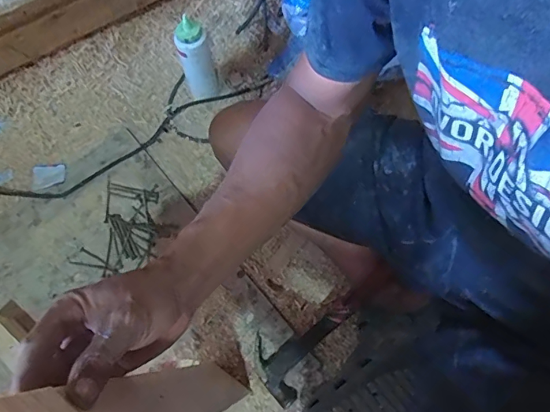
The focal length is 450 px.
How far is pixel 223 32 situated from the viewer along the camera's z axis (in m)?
0.898

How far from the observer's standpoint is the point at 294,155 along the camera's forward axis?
443 millimetres

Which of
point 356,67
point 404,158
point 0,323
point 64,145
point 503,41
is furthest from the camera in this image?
point 64,145

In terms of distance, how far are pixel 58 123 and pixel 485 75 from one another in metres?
0.768

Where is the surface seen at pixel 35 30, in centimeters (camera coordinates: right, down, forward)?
(-39.7, -29.2, 74.2)

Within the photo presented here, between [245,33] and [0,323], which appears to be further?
[245,33]

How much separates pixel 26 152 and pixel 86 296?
0.605 meters

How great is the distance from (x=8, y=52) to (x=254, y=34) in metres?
0.442

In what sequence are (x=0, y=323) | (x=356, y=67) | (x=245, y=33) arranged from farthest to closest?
(x=245, y=33)
(x=0, y=323)
(x=356, y=67)

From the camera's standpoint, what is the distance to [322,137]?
0.451 m

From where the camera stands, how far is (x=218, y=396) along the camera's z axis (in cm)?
60.2

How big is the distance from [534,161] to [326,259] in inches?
20.14

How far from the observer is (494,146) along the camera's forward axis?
0.318m

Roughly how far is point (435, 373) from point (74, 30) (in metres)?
0.779

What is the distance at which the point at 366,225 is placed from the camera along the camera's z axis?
1.995 ft

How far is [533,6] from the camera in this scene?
22.4 centimetres

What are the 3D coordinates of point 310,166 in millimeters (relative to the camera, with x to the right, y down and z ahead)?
(35, -38, 448)

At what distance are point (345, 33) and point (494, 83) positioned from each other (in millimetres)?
136

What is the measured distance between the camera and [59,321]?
304 mm

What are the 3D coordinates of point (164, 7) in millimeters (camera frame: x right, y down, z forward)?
(-216, -387, 888)

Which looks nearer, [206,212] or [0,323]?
[206,212]

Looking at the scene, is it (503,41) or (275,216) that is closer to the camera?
(503,41)

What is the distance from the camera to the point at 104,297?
32.3 cm
